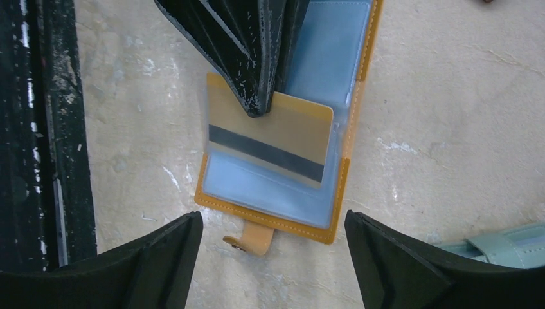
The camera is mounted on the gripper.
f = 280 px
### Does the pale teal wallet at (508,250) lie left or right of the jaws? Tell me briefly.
In this image, the pale teal wallet at (508,250) sits on the gripper's right.

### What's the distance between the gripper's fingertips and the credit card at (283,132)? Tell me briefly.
The distance separating the credit card at (283,132) from the fingertips is 0.053m.

